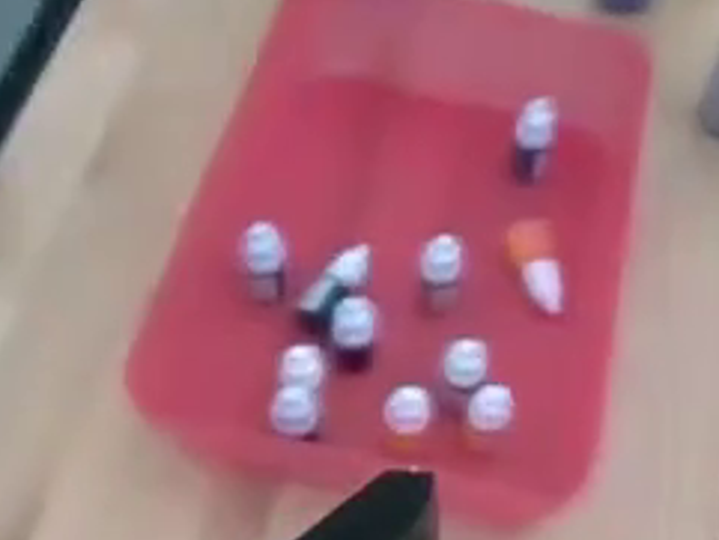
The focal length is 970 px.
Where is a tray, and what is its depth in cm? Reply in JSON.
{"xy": [249, 431], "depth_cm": 42.4}
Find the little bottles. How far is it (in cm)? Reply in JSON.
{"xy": [353, 326], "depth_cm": 43.2}
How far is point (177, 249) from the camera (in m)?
0.464
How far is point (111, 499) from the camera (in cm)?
40.4
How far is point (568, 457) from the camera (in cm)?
43.6
